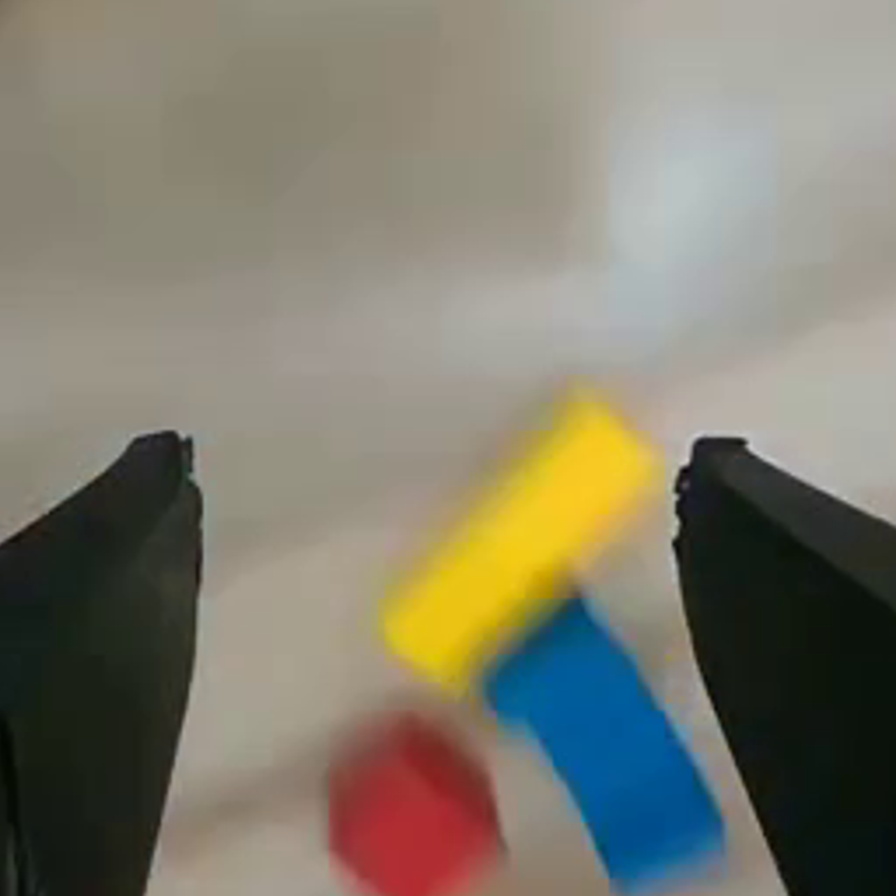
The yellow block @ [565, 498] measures 28 millimetres across.
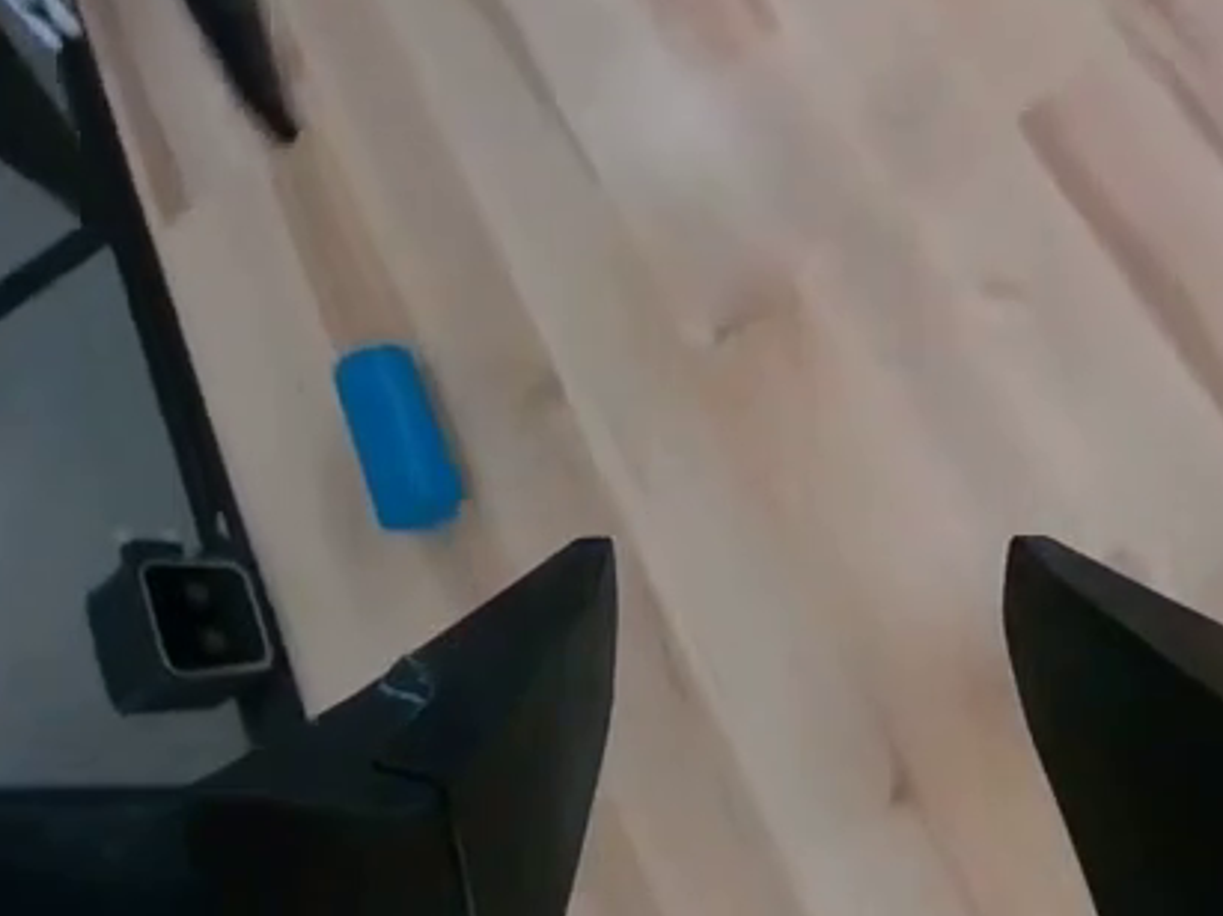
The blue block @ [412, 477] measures 29 millimetres across.
